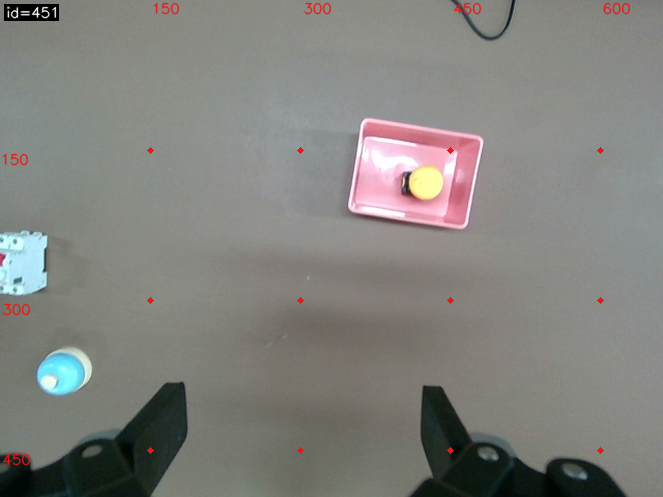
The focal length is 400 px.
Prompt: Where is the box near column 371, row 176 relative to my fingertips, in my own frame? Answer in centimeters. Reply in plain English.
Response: 6.5 cm right, 11.4 cm up and 39.1 cm forward in the gripper frame.

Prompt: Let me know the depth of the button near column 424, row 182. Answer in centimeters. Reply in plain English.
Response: Estimated at 45.2 cm.

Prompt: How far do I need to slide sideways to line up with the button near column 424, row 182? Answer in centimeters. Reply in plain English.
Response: Looks like 11.5 cm right.

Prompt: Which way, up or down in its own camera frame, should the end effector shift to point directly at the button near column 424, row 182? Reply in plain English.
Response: Move up in the image.

